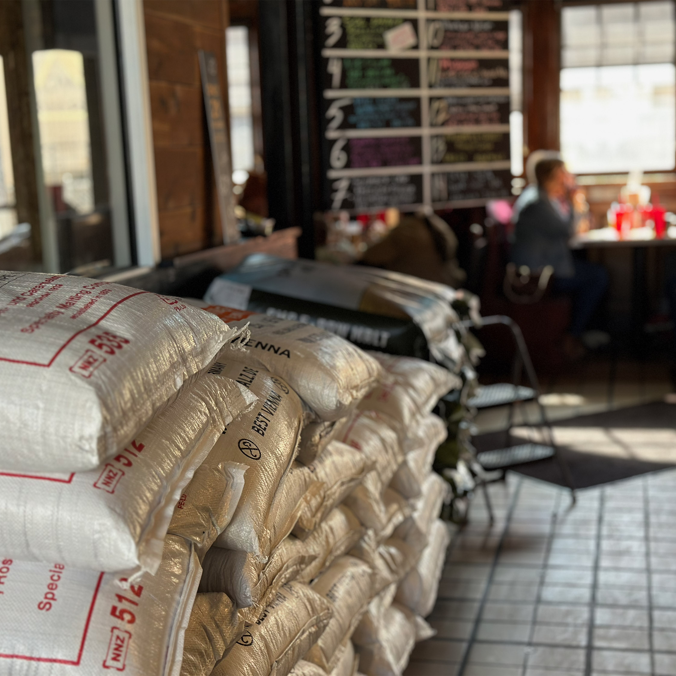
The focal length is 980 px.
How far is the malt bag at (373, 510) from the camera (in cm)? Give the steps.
Edge pixels: (355, 487), (397, 526)
Physical size: about 13.9 cm
Size in the image = sqrt((397 - 355)^2 + (526 - 487)^2) = 57 px
Distance = focal length * physical size / size in the image = 980 * 13.9 / 57 = 239.0 cm
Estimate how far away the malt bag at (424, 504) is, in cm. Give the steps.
Edge pixels: (440, 476), (407, 542)
Physical size: about 22.0 cm
Size in the image = sqrt((440 - 407)^2 + (542 - 476)^2) = 74 px
Distance = focal length * physical size / size in the image = 980 * 22.0 / 74 = 291.4 cm
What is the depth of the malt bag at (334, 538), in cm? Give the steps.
Edge pixels: (357, 518), (296, 579)
Physical size: about 19.1 cm
Size in the image = sqrt((357 - 296)^2 + (579 - 518)^2) = 86 px
Distance = focal length * physical size / size in the image = 980 * 19.1 / 86 = 217.7 cm
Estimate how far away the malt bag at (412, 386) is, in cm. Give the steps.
Edge pixels: (366, 352), (441, 397)
Physical size: about 25.1 cm
Size in the image = sqrt((441 - 366)^2 + (397 - 352)^2) = 87 px
Distance = focal length * physical size / size in the image = 980 * 25.1 / 87 = 282.7 cm
